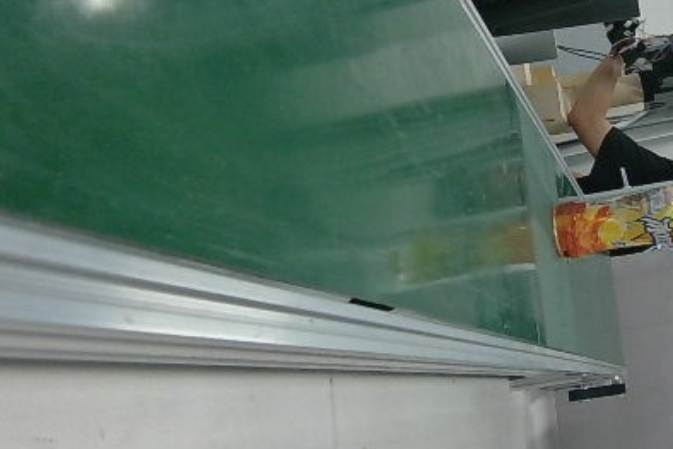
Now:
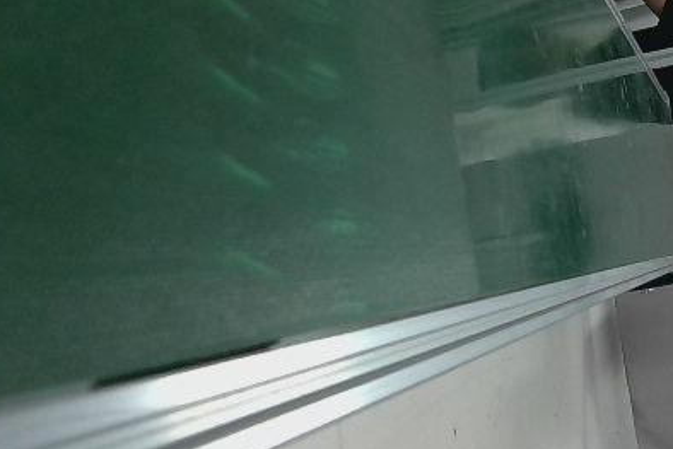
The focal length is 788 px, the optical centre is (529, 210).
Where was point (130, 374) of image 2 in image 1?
[362, 296]
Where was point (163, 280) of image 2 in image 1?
[370, 265]
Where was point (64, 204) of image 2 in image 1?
[352, 230]
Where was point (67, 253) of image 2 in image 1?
[352, 247]
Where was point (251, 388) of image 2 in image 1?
[388, 322]
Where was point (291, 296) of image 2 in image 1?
[401, 288]
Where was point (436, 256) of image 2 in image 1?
[451, 294]
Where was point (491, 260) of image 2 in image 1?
[475, 307]
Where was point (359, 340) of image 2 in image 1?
[421, 320]
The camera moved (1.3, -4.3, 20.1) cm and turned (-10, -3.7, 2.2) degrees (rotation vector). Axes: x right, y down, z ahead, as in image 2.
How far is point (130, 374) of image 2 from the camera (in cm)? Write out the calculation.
Same point in image 1: (362, 296)
Lens distortion: small
With the camera's turn undone = (362, 296) rotated by (10, 3.7, -2.2) degrees = (416, 163)
Parallax in x = 416 - 130 = 286 px
Pixels from centre = 416 - 529 = -113 px
Depth = (focal length · move right - pixels from centre · move ahead) / parallax = (788 · 1.3 - (-113) · 20.1) / 286 = (1024.4 - (-2271.3)) / 286 = 3295.7 / 286 = 11.5 cm
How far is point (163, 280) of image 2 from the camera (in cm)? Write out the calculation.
Same point in image 1: (370, 265)
Lens distortion: small
With the camera's turn undone = (370, 265) rotated by (10, 3.7, -2.2) degrees = (422, 132)
Parallax in x = 422 - 163 = 259 px
Pixels from centre = 422 - 529 = -107 px
Depth = (focal length · move right - pixels from centre · move ahead) / parallax = (788 · 1.3 - (-107) · 20.1) / 259 = (1024.4 - (-2150.7)) / 259 = 3175.1 / 259 = 12.3 cm
